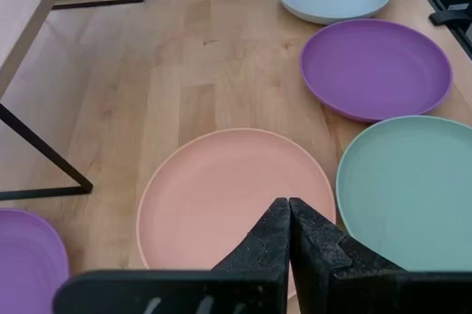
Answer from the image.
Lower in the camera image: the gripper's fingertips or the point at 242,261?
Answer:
In the camera image, the point at 242,261 appears lower than the gripper's fingertips.
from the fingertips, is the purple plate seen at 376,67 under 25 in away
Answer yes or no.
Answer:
Yes
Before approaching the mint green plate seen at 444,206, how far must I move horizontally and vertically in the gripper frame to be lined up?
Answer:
The gripper should go 0.18 m to the right and 0.09 m down.
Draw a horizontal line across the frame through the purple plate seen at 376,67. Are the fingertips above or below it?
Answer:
In the frame, the fingertips are below the purple plate seen at 376,67.
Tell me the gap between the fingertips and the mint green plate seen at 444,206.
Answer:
Estimated at 0.26 m.
